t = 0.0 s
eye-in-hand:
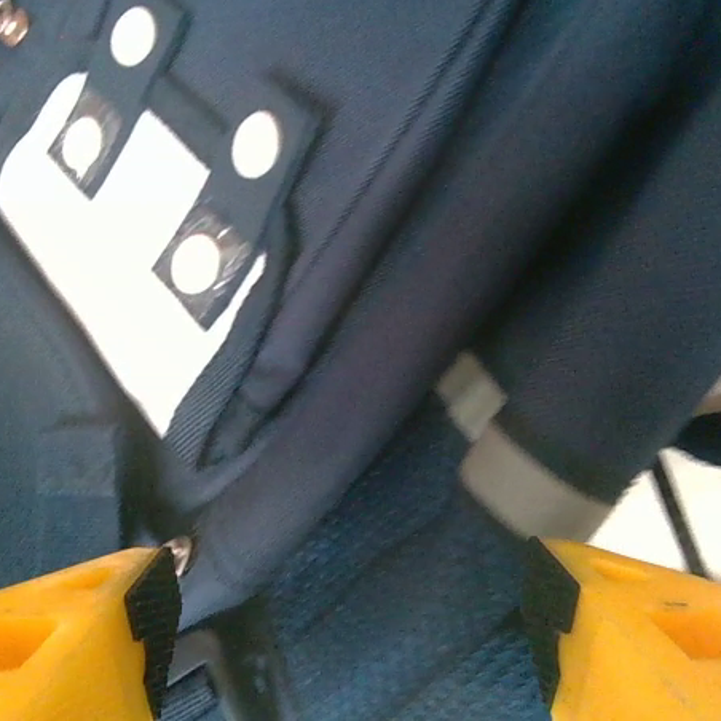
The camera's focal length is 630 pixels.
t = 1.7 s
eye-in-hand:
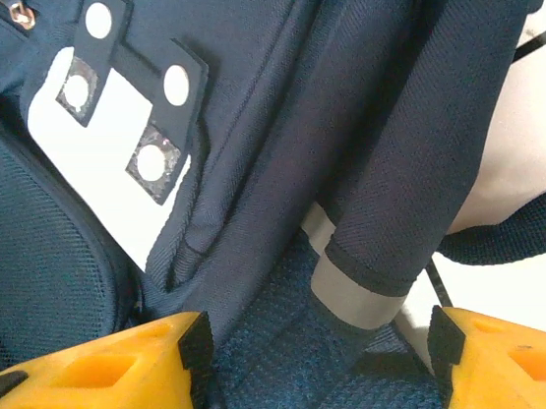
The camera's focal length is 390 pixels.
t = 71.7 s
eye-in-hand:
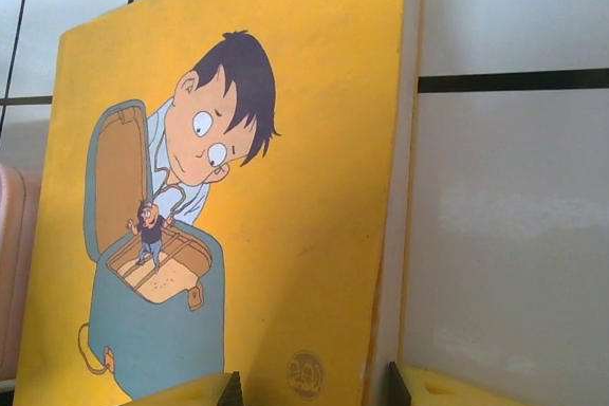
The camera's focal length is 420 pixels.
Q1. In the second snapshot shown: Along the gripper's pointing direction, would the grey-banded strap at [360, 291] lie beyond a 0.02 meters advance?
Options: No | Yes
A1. No

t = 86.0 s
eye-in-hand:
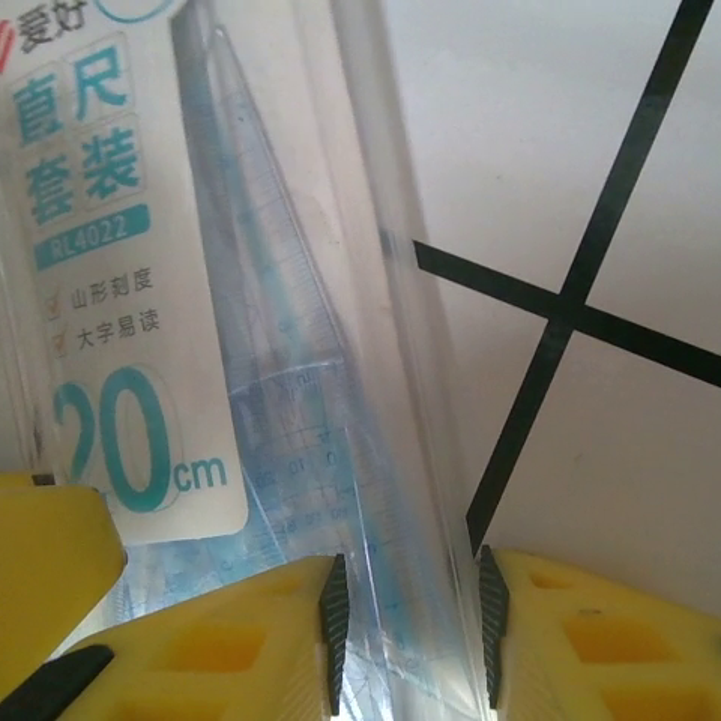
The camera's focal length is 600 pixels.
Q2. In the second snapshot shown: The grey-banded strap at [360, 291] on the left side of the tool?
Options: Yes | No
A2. No

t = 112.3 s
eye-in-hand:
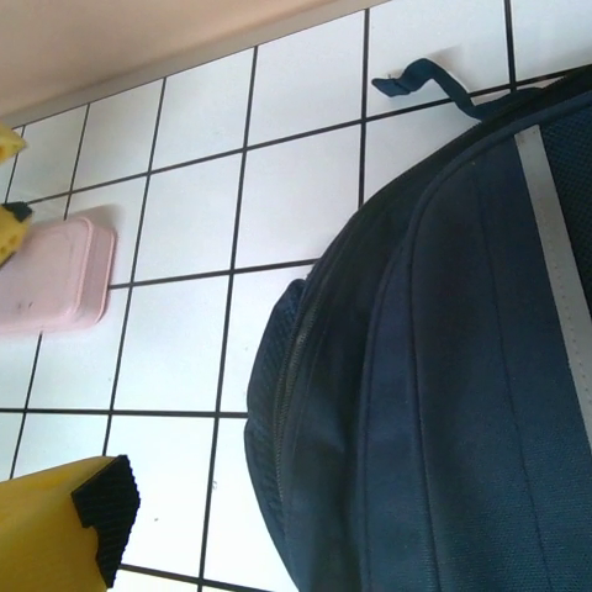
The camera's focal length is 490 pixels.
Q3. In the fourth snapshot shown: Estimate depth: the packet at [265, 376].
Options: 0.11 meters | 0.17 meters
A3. 0.11 meters

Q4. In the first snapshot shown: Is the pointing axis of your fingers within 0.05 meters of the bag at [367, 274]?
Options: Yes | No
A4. Yes

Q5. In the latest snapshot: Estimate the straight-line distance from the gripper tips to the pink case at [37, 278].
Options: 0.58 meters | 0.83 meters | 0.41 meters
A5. 0.41 meters

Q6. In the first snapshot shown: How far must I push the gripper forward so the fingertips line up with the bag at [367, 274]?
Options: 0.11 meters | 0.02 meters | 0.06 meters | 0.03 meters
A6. 0.06 meters

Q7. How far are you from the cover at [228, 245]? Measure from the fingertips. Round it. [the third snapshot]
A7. 0.04 meters

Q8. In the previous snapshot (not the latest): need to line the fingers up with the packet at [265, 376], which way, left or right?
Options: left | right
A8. left

